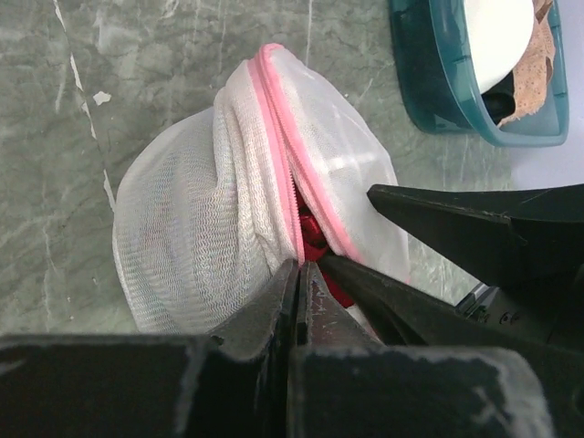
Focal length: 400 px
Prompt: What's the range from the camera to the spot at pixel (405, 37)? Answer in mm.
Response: 390

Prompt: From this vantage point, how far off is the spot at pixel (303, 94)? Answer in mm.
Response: 166

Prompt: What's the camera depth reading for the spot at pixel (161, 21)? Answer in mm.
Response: 233

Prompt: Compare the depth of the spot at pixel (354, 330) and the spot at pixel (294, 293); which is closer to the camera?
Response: spot at pixel (354, 330)

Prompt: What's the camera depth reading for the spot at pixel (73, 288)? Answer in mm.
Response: 195

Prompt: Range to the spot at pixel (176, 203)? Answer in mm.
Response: 159

